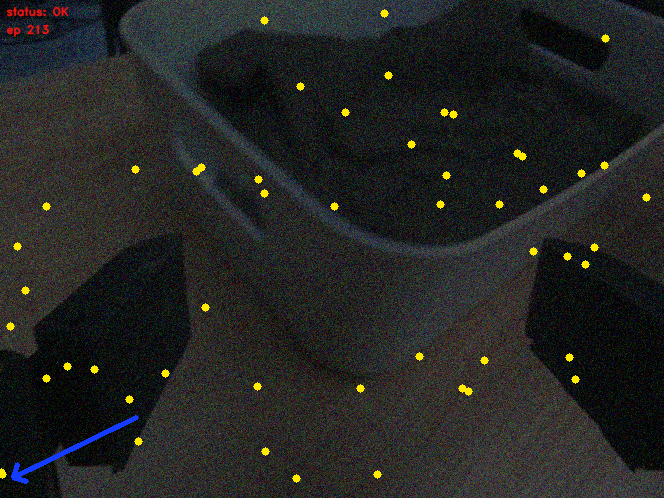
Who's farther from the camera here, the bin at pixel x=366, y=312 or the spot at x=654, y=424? the bin at pixel x=366, y=312
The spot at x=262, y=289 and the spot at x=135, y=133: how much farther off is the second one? 89 millimeters
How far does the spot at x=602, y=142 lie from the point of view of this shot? 279 millimeters
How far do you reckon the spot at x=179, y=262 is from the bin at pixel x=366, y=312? 76 millimeters
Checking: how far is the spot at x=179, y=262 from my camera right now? 93 millimeters
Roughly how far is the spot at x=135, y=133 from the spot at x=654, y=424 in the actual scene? 307 millimeters
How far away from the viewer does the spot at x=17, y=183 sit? 254 millimeters
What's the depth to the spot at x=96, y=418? 67 millimeters
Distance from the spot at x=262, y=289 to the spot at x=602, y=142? 227 millimeters
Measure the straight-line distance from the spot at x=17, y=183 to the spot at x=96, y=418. 246 millimeters
